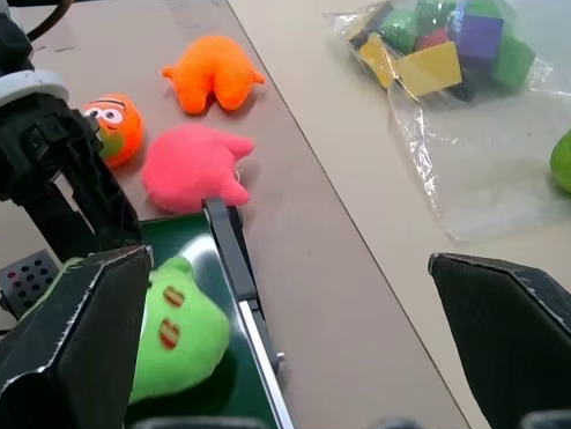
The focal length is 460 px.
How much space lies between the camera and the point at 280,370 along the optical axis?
333 millimetres

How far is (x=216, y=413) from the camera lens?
9.94 inches

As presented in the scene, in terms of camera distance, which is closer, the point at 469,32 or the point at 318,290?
the point at 318,290

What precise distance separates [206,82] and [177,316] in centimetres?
32.4

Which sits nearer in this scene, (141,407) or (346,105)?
(141,407)

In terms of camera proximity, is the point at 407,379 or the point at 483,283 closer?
the point at 483,283

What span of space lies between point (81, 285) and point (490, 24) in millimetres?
599

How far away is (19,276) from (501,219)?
43.3 centimetres

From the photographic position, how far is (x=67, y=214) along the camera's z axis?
0.826 ft

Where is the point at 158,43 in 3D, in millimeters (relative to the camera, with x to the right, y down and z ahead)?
(-163, -219, 591)

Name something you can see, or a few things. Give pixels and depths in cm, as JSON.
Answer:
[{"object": "pink plush", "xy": [195, 164], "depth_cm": 39.5}, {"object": "orange plush", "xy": [209, 72], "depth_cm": 50.7}]

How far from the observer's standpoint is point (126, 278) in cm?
8.3

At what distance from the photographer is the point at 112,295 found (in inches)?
2.94

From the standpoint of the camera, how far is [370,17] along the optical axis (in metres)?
0.588

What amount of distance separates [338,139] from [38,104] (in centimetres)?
34.4

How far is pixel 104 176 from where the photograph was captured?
0.825 ft

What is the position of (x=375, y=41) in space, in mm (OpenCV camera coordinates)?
(106, -207, 565)

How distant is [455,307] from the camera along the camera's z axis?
0.094m
